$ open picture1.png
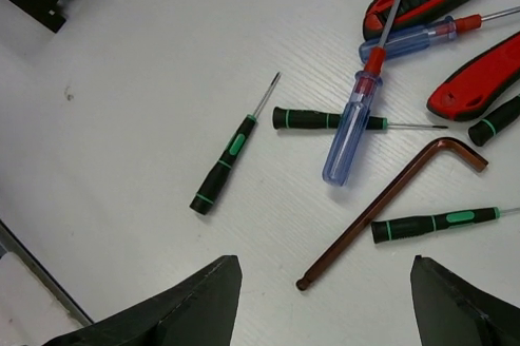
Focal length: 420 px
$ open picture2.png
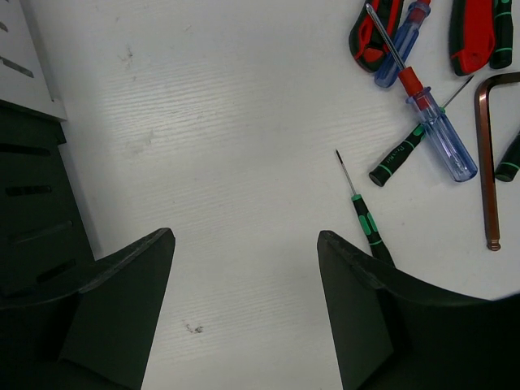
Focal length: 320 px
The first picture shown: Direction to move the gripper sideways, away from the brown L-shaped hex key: left.
